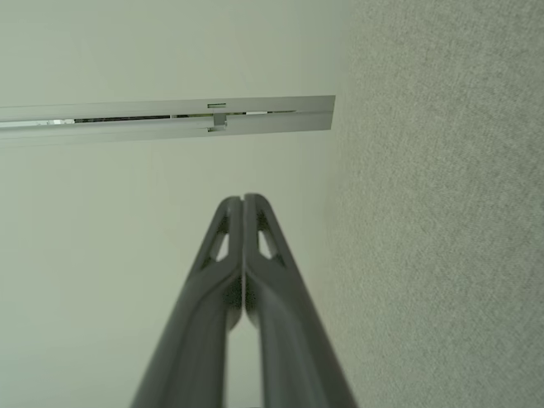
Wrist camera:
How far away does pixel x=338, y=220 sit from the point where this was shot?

~410 mm

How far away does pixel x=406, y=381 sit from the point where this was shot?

~285 mm

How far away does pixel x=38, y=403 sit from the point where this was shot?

~1254 mm

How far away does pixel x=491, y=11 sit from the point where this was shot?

~184 mm

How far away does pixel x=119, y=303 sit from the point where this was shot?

~1040 mm

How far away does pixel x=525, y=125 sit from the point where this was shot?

~172 mm

